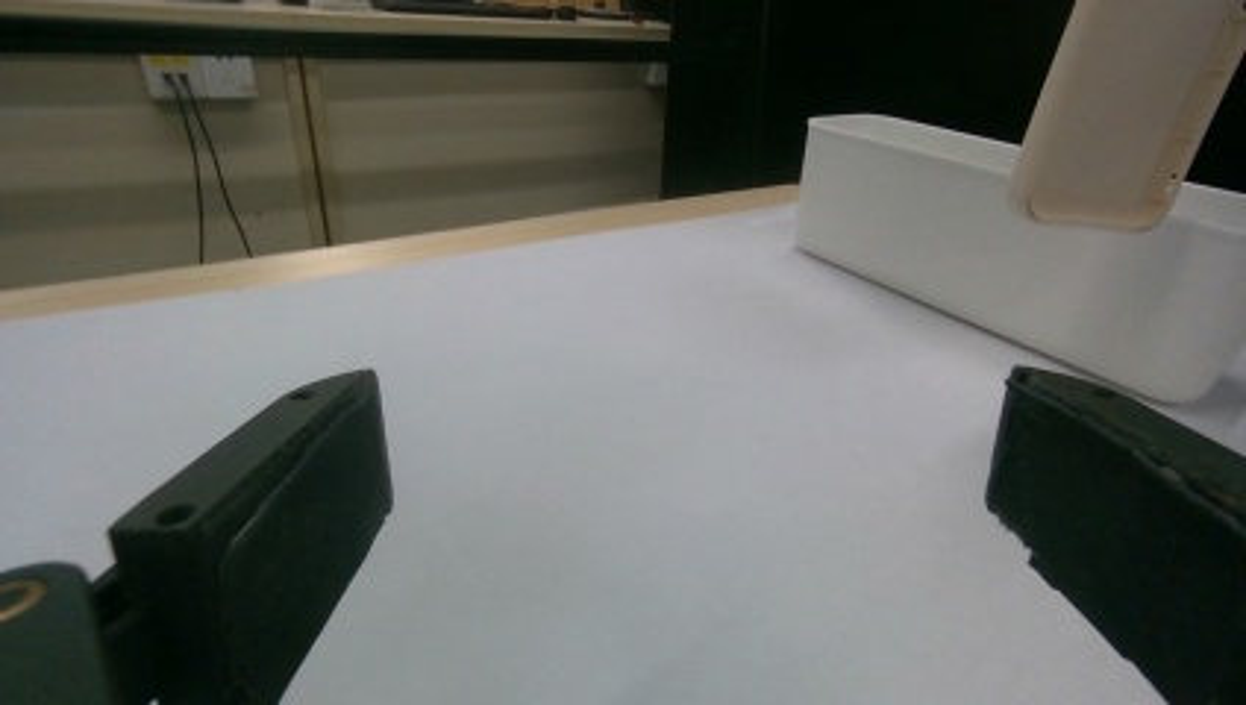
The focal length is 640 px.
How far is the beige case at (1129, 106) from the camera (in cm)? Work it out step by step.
Actual size: about 7.3 cm
Edge pixels: (1047, 75), (1203, 135)
Size in the image = sqrt((1203 - 1047)^2 + (135 - 75)^2) = 167 px
Depth = focal length * actual size / size in the image = 640 * 7.3 / 167 = 28.0 cm
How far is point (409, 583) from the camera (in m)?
0.204
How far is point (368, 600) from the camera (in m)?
0.197
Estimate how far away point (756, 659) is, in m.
0.191
